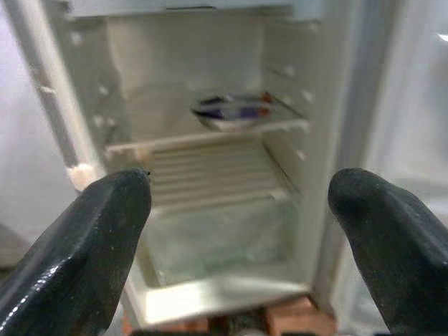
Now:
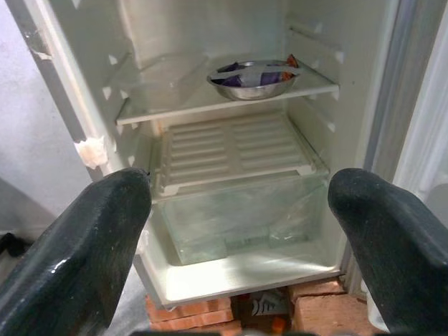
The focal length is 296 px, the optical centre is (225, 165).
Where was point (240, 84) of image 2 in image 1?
[221, 117]
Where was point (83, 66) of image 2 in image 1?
[80, 99]
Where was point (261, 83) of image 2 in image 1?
[240, 116]
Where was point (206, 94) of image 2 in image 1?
[187, 124]
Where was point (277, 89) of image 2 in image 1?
[254, 122]
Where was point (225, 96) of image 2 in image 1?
[207, 126]
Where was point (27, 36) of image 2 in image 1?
[33, 72]
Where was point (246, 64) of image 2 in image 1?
[226, 98]
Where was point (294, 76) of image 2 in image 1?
[269, 111]
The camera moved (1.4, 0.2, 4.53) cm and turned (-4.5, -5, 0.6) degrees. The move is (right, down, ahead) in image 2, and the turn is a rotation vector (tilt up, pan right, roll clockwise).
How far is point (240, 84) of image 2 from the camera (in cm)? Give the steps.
Match in image 1: (221, 117)
Lens distortion: small
Without the rotation = (221, 117) rotated by (4.5, 5, -0.6) degrees = (246, 93)
Disparity in y = 93 - 84 = 9 px, too small to triangulate
Depth ≈ 48.0 cm
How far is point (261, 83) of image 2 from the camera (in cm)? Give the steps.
Match in image 1: (240, 116)
Lens distortion: small
Without the rotation = (240, 116) rotated by (4.5, 5, -0.6) degrees = (266, 91)
Disparity in y = 91 - 83 = 8 px, too small to triangulate
Depth ≈ 47.0 cm
